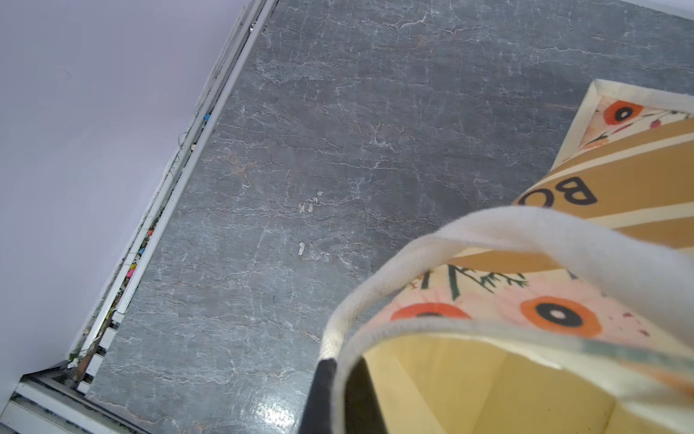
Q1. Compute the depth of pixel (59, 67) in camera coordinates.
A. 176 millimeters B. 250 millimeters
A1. B.

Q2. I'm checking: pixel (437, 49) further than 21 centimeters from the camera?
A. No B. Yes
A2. B.

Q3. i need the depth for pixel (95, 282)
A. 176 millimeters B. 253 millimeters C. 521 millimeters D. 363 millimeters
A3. D.

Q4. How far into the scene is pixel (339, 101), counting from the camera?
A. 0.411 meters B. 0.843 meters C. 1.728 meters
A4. A.

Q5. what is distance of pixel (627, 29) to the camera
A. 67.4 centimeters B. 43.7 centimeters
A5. B.

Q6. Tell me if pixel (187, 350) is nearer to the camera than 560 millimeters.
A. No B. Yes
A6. B.

